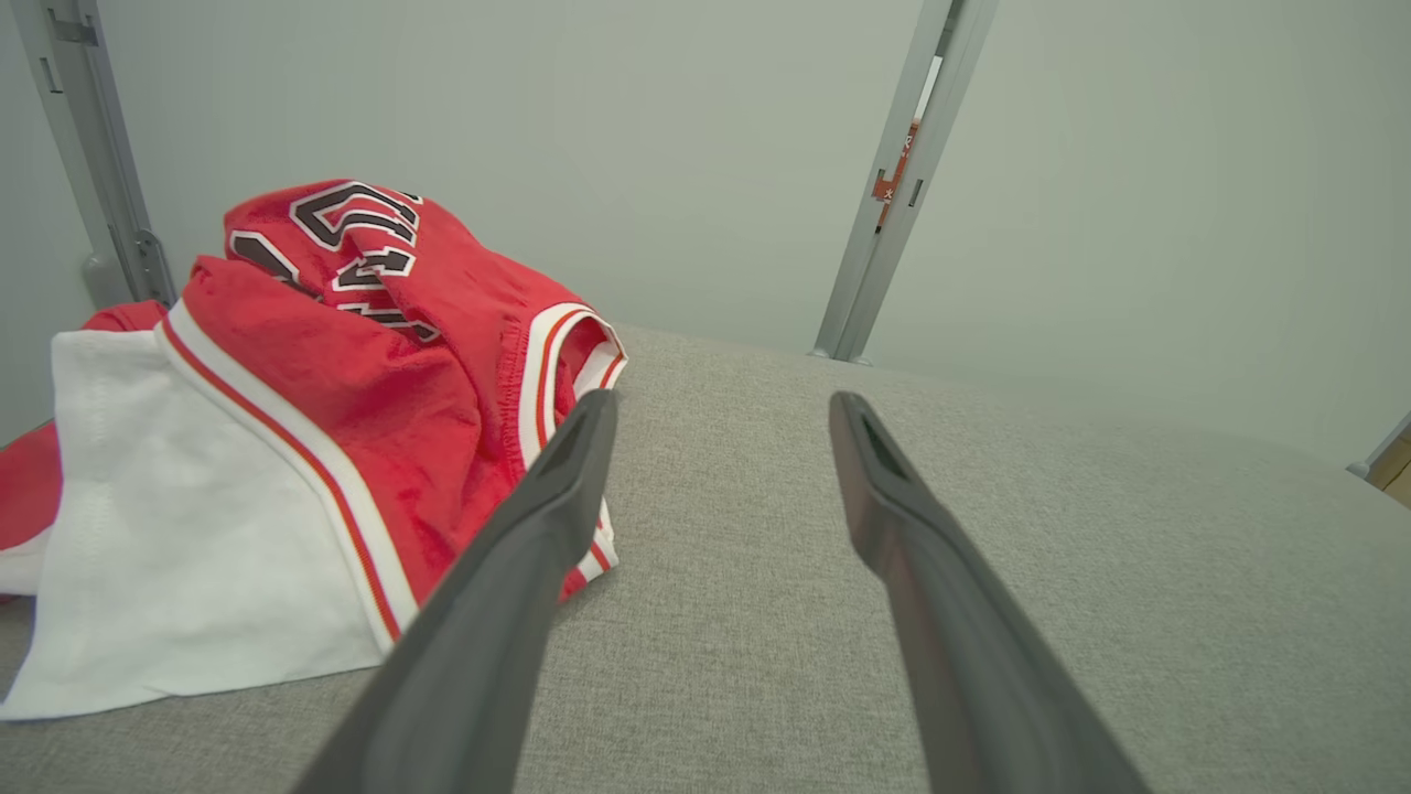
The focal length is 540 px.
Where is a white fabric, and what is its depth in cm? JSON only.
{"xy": [198, 593], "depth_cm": 18.2}
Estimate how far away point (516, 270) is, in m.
0.313
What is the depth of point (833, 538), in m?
0.280
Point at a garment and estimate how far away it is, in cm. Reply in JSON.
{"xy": [305, 433], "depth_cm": 19.9}
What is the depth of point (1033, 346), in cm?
78.9
